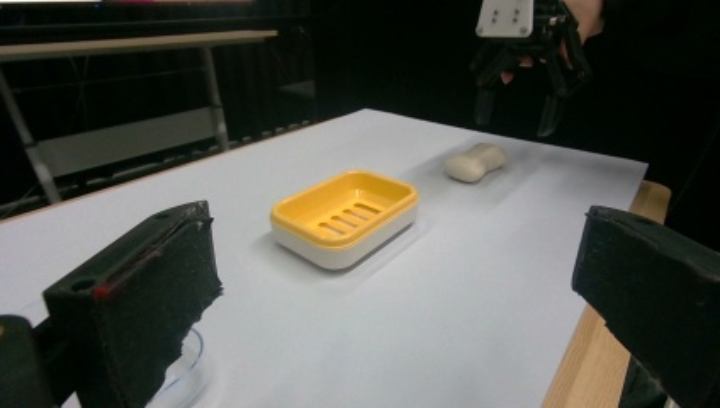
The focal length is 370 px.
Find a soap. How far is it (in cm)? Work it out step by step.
Position in the image: (476, 162)
Endpoints: (468, 149), (483, 178)
Apparent size = √((483 - 468)² + (178 - 149)²) = 33 px
Actual size ≈ 4.2 cm
Distance from the camera = focal length · actual size / apparent size = 370 · 4.2 / 33 = 47.1 cm
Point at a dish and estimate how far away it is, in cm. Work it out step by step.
Position in the image: (345, 215)
Endpoints: (285, 247), (415, 189)
Apparent size = √((415 - 285)² + (247 - 189)²) = 142 px
Actual size ≈ 13.7 cm
Distance from the camera = focal length · actual size / apparent size = 370 · 13.7 / 142 = 35.7 cm
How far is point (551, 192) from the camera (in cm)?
43.5
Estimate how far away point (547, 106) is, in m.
0.378
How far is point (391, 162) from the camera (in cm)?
52.9
